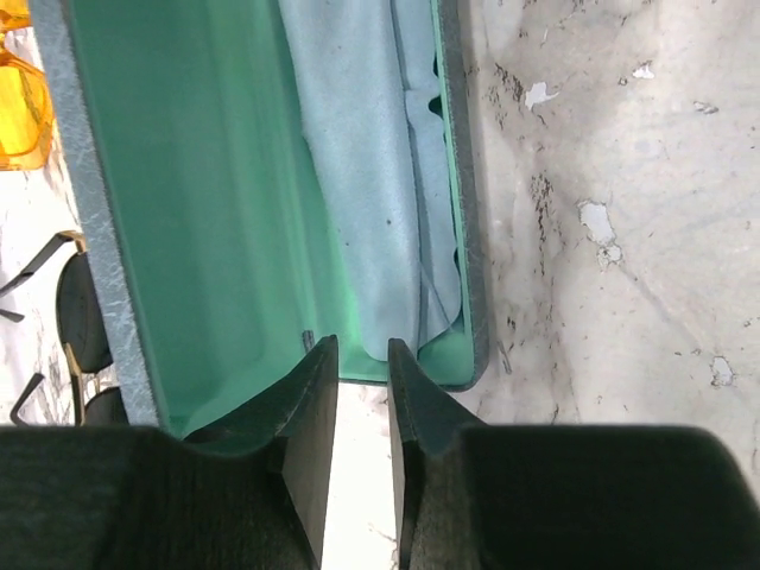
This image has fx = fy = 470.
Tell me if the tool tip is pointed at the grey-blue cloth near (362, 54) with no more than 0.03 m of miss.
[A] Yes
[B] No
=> [B] No
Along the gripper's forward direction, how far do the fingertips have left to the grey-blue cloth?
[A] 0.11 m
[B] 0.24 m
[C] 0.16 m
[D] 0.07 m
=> [D] 0.07 m
